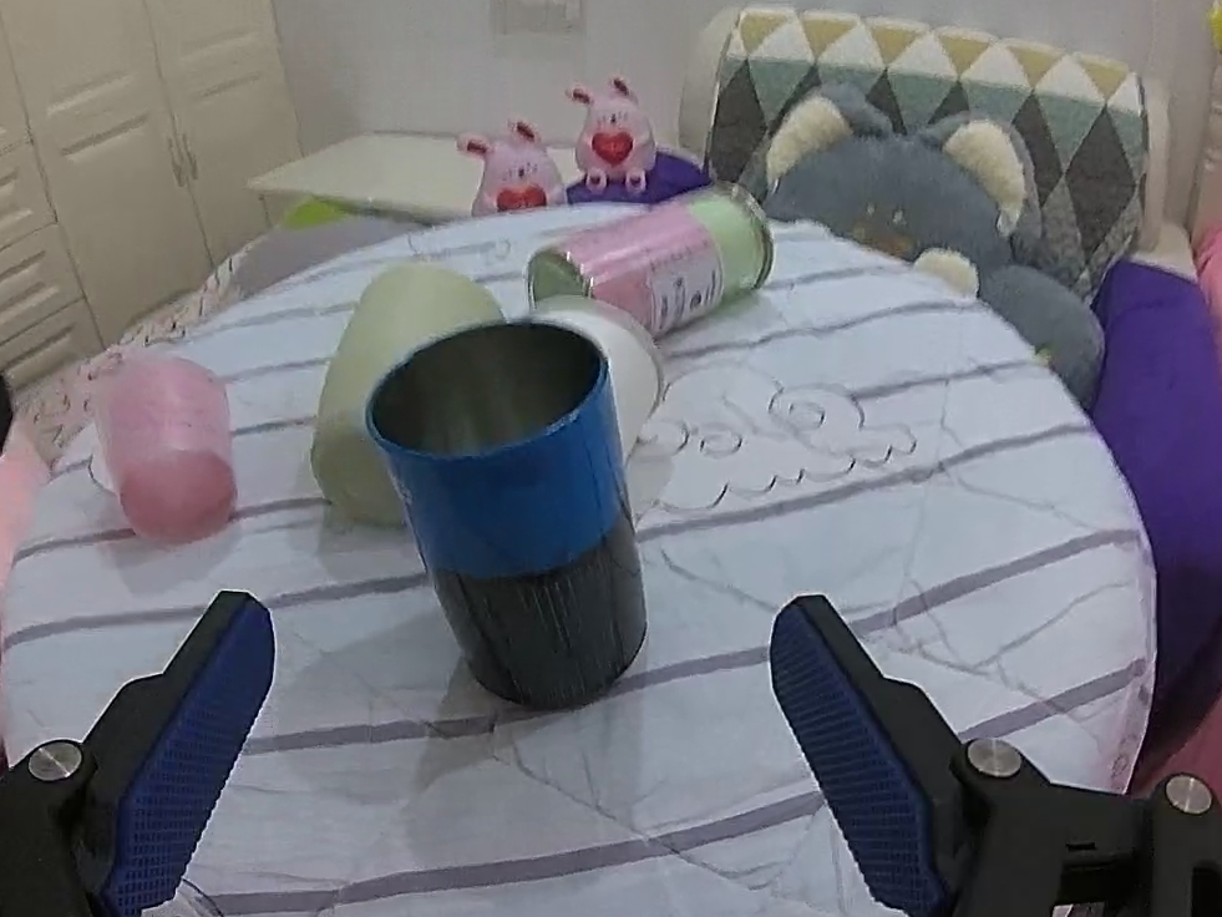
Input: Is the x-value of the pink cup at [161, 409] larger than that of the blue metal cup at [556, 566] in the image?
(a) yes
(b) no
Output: b
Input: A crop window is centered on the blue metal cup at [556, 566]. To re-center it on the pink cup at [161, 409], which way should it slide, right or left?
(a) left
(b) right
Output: a
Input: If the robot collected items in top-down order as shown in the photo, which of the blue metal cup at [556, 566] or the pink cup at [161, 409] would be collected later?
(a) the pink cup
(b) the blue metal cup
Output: b
